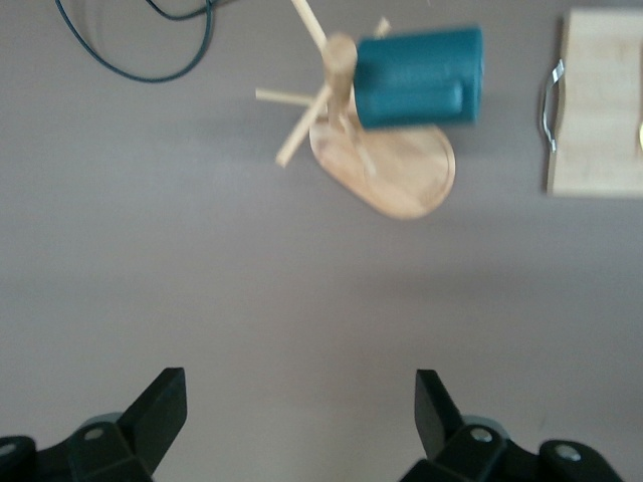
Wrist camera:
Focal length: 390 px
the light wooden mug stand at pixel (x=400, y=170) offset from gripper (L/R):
right: 12 cm
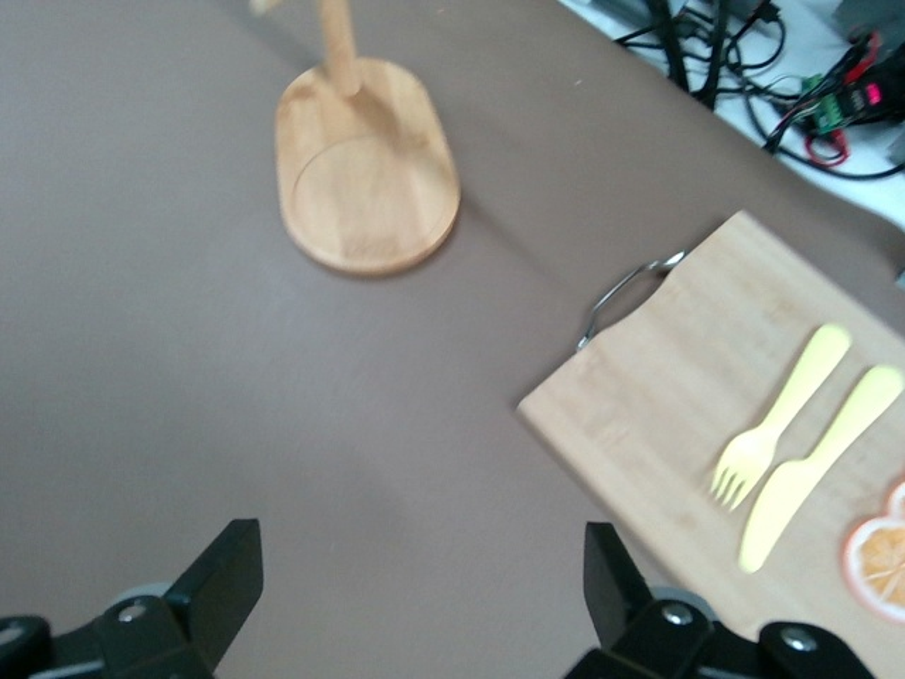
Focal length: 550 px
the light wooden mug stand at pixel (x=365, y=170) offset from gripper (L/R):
left: 6 cm
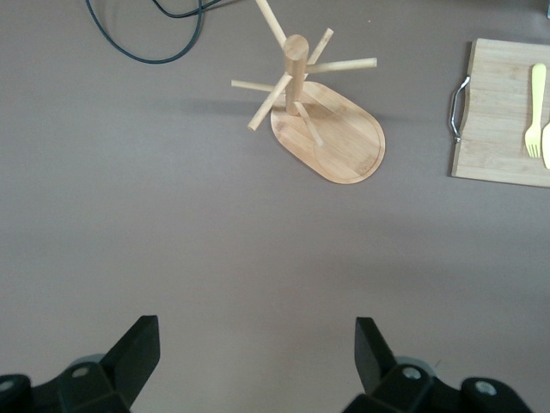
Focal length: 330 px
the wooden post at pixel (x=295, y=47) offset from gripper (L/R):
right: 3 cm
